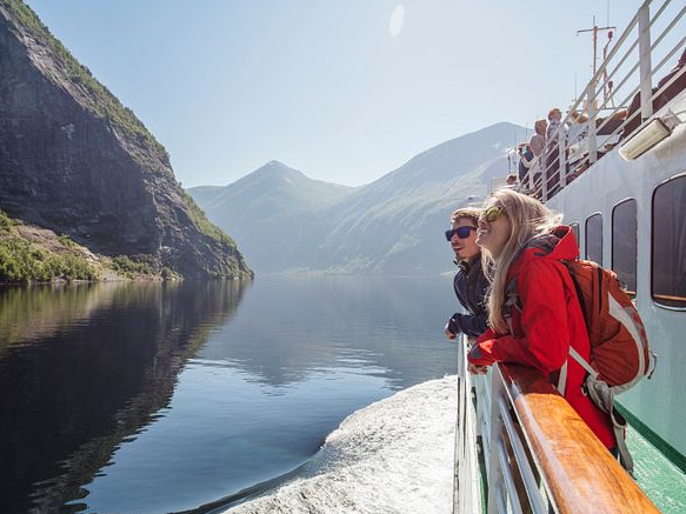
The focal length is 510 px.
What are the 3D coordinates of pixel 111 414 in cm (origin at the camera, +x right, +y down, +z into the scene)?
(-670, 456, 1459)

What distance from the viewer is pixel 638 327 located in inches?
90.2

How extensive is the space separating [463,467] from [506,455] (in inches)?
120

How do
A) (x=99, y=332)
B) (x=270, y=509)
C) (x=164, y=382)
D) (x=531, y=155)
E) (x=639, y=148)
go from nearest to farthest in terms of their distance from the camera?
(x=639, y=148) < (x=270, y=509) < (x=531, y=155) < (x=164, y=382) < (x=99, y=332)

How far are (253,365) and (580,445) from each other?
24500 millimetres

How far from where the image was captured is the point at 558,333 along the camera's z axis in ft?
6.99

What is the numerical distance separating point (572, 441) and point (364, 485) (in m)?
7.42

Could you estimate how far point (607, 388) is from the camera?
7.38ft

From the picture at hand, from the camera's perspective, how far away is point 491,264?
4.34 m

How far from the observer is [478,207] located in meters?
4.05

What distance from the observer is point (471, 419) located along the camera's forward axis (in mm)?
5187

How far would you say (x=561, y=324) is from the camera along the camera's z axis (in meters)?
2.13

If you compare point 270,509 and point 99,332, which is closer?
point 270,509

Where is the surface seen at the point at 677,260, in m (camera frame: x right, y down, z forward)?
(3.32, 0.04, 5.14)

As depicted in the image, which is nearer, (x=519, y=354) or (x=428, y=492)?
(x=519, y=354)

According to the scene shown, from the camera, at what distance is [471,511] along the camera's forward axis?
3419mm

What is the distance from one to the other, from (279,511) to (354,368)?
17.1 meters

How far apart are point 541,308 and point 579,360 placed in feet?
1.00

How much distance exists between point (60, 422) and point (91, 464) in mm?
3242

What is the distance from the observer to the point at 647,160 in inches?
225

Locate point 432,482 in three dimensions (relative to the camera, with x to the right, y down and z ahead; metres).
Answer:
(1.42, 3.59, 8.10)

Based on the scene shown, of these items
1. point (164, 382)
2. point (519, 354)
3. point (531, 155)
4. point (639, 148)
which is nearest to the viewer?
point (519, 354)

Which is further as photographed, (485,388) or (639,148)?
(639,148)
